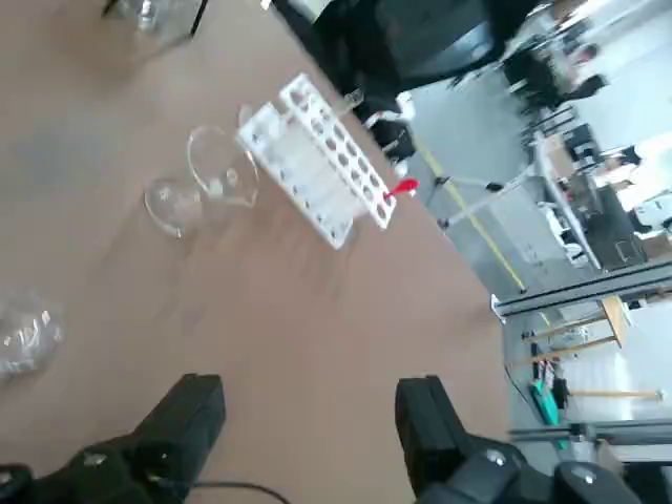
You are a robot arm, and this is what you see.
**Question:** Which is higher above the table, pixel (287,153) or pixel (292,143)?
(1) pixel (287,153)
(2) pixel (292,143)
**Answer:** 2

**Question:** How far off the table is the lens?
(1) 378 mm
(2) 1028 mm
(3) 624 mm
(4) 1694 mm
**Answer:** 1

